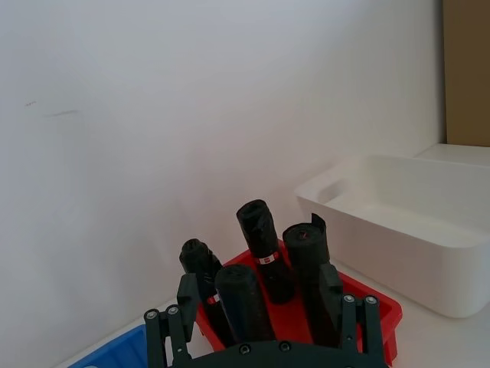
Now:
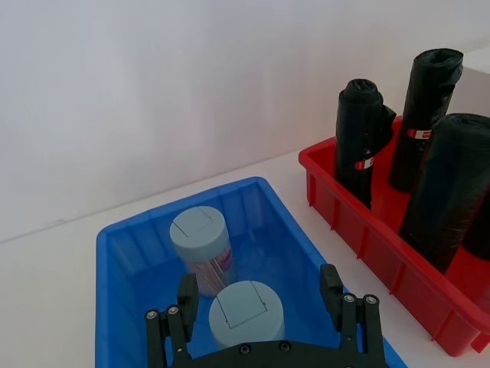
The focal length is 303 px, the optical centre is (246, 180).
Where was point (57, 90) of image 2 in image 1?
out of view
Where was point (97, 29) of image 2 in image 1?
[8, 239]
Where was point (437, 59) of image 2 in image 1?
[250, 210]
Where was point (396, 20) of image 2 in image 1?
[250, 170]
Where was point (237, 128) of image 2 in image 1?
[142, 278]
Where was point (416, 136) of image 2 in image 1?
[261, 262]
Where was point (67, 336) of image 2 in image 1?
out of view
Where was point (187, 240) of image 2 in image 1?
out of view
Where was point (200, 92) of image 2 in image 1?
[102, 260]
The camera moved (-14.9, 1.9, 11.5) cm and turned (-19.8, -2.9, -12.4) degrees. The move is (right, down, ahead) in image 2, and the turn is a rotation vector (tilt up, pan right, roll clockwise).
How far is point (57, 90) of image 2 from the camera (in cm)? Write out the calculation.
Match in image 1: out of view, so can't triangulate
Depth by eye ≈ 31.3 cm
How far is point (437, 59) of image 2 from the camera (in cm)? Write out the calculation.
Match in image 1: (250, 210)
Lens distortion: small
Without the rotation = (250, 210) rotated by (19.8, 2.9, 12.4) degrees = (271, 106)
Disparity in x = 271 − 437 = -166 px
Pixels from centre = 271 − 246 = 25 px
Depth = (focal length × move right − pixels from centre × move ahead) / disparity = (303 × (-14.9) − 25 × 11.5) / (-166) = (-4514.7 − 287.5) / (-166) = -4802.2 / (-166) = 28.9 cm
